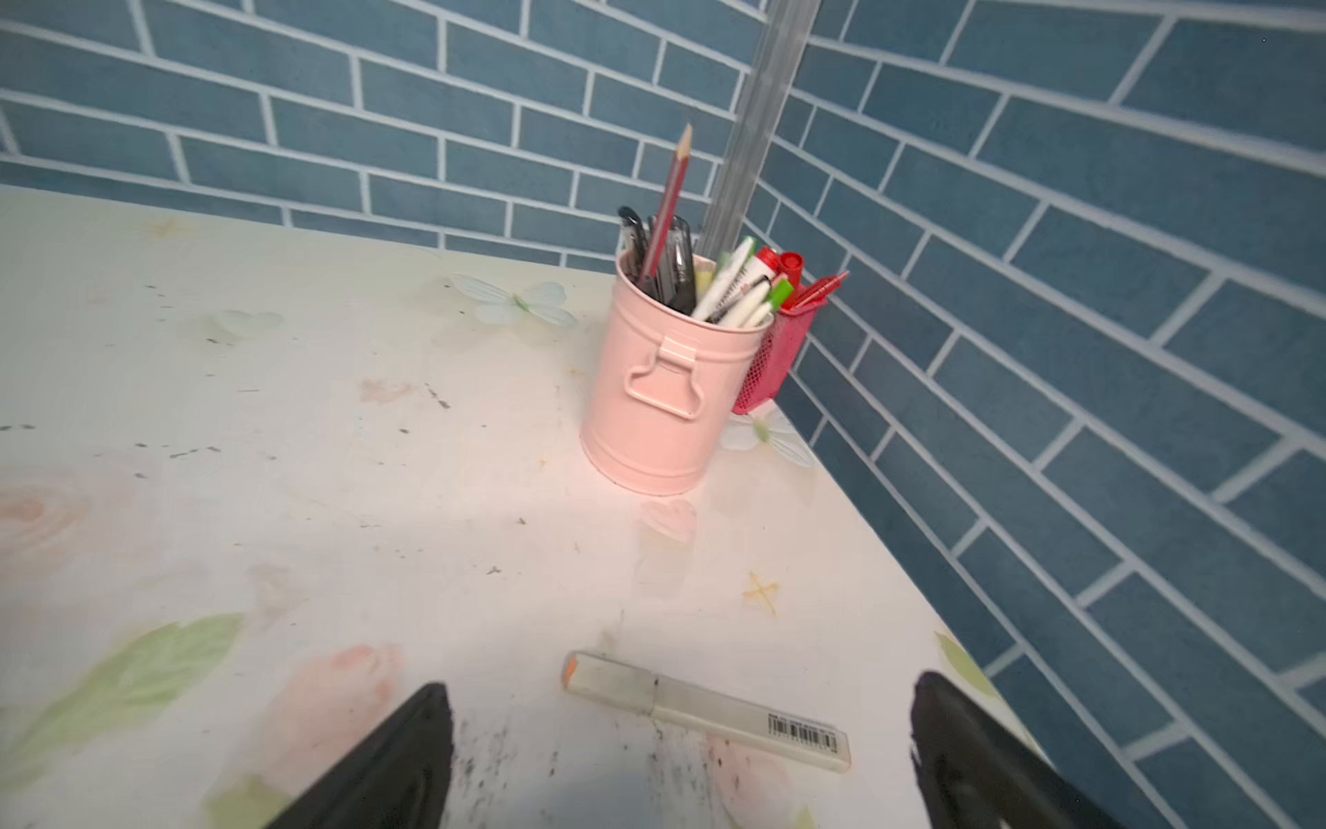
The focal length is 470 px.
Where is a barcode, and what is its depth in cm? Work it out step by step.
Location: (803, 733)
Opposite edges: (768, 723), (837, 743)
Size in the image = √((837 − 768)² + (743 − 723)²) = 72 px
True size ≈ 3.4 cm
Distance = focal length × true size ÷ size in the image = 470 × 3.4 ÷ 72 = 22.2 cm
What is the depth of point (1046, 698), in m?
0.291
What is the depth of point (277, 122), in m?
0.385
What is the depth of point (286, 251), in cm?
38.1
